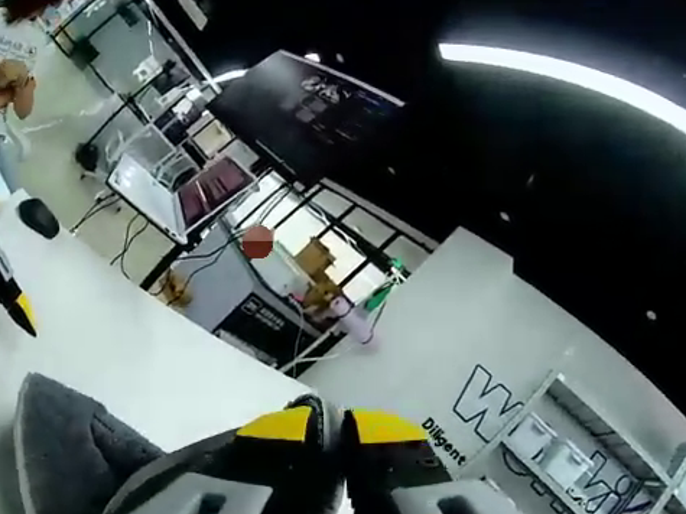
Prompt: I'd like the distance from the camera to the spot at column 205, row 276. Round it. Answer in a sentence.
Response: I'd say 8 feet.

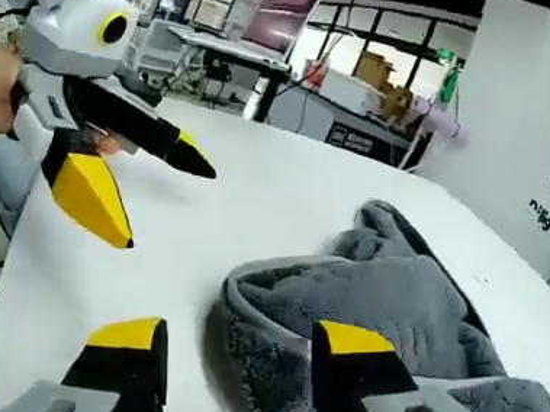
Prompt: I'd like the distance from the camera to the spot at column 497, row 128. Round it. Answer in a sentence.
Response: I'd say 7 feet.

